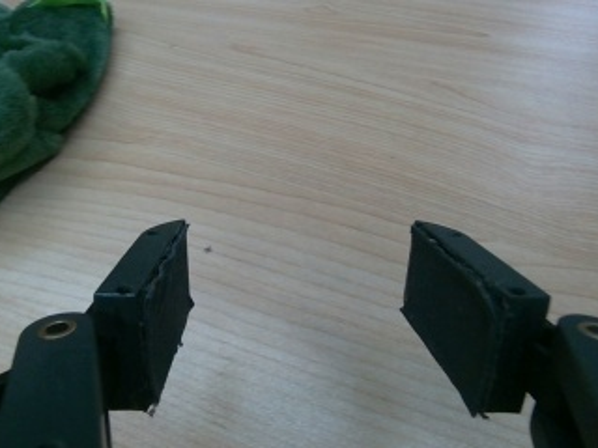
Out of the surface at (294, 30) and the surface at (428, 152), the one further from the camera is the surface at (294, 30).
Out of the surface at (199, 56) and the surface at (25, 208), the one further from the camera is the surface at (199, 56).
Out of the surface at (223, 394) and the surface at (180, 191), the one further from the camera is the surface at (180, 191).
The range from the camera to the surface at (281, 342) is 0.13m.
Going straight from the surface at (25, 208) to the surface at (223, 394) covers 0.12m.
